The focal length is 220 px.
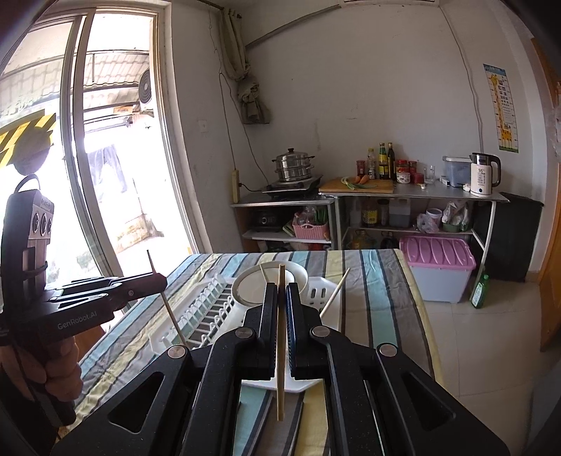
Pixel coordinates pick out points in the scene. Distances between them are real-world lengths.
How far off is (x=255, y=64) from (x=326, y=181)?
47.22 inches

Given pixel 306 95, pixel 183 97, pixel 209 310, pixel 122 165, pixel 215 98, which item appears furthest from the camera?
pixel 122 165

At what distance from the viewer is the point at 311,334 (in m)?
0.077

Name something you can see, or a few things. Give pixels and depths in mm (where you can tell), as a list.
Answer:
- green bottle (479,291)
- pink-lidded storage box (436,253): 1096 mm
- leaning chopstick (334,294)

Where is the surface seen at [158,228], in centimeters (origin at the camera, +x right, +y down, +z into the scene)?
(-186.0, -10.1, 298.3)

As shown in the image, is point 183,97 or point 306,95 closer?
point 183,97

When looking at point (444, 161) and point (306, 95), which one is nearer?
point (444, 161)

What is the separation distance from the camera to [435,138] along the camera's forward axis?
3.590 ft

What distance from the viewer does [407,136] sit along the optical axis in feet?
3.931

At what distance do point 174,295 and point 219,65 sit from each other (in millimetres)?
1599

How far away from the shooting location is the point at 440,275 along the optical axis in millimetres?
1007

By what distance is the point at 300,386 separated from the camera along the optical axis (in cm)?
25.6

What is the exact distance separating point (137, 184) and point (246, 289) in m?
3.104

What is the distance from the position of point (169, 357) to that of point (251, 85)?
1.833 meters

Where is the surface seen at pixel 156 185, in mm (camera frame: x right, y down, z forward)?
(-1722, -702, 2653)

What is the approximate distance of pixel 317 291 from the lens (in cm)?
47.1

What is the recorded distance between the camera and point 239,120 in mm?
1509

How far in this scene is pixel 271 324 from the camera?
0.086 meters
